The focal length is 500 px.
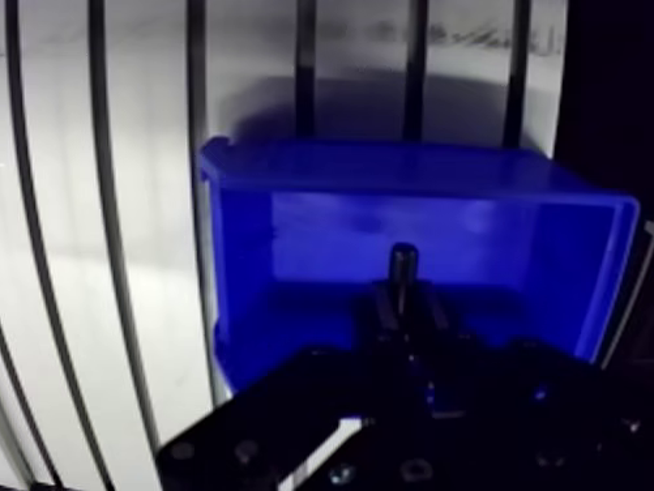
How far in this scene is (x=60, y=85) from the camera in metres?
0.213

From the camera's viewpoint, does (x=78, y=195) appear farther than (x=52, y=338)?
No

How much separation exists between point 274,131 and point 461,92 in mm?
89

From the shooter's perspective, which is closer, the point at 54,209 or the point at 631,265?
the point at 54,209

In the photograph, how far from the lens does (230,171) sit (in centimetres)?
16.8

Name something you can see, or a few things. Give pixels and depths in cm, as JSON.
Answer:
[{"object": "blue bin", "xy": [453, 235], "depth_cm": 24.9}]

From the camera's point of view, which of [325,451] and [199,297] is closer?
[199,297]

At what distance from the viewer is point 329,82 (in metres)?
0.218

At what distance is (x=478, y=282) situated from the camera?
26.0 cm

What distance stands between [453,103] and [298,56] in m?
0.075

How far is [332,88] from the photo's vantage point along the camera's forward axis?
0.218m

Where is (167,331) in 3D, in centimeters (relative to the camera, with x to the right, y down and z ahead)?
(-8.9, 4.8, 26.9)

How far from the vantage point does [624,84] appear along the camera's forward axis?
1.108m

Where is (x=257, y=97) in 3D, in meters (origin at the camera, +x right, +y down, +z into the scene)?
(-0.031, -0.067, 0.220)

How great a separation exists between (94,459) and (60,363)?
93 millimetres

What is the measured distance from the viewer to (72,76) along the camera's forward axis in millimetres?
211

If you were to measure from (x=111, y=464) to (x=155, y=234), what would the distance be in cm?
19.5

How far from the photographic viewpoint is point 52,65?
0.208 m
